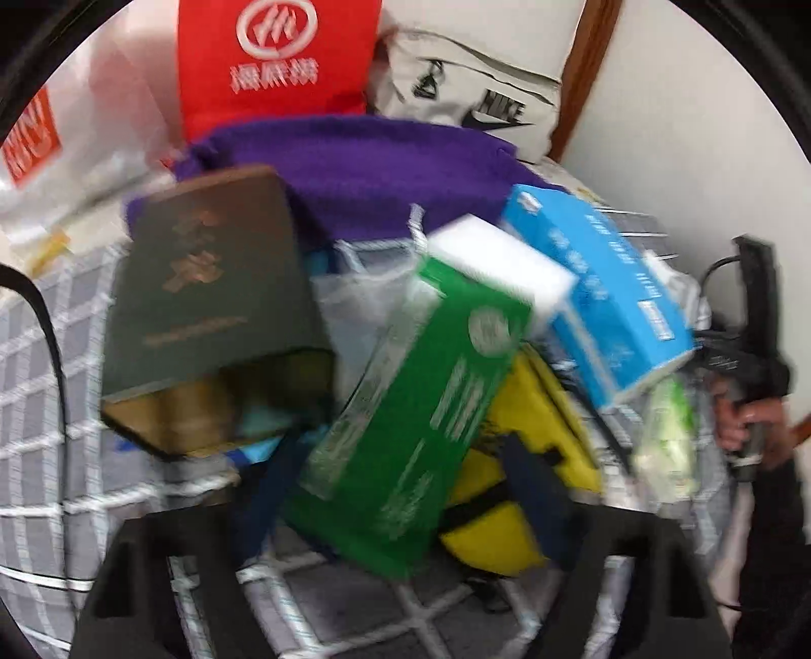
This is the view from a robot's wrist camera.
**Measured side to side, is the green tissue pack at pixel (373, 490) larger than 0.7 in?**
yes

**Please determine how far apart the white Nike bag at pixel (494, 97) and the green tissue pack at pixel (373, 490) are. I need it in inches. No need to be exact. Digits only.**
19

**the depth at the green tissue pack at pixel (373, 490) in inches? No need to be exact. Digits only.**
4

